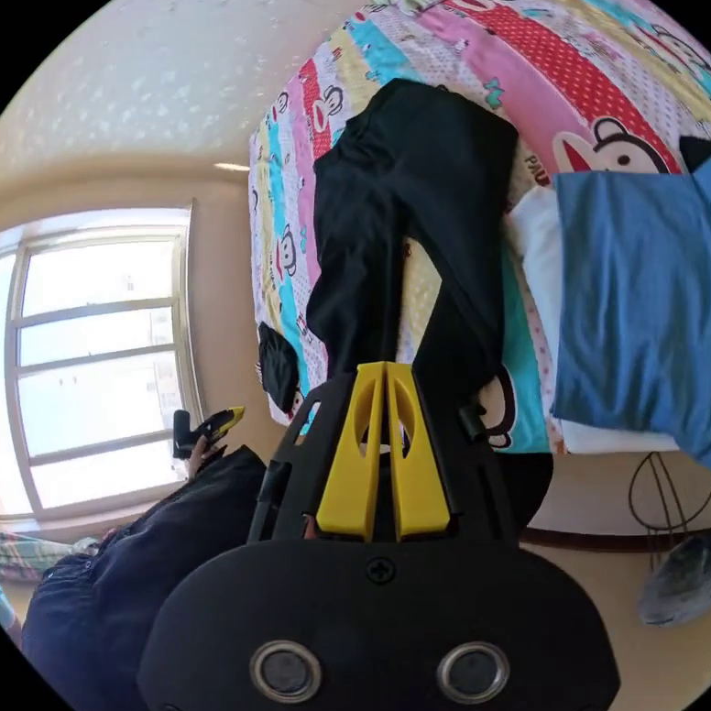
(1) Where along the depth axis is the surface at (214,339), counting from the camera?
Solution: The surface at (214,339) sits about 147.5 cm away.
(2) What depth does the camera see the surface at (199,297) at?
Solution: Somewhere near 143.6 cm.
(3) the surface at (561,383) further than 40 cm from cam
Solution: Nope.
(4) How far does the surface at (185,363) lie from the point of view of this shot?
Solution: That's 143.2 cm.
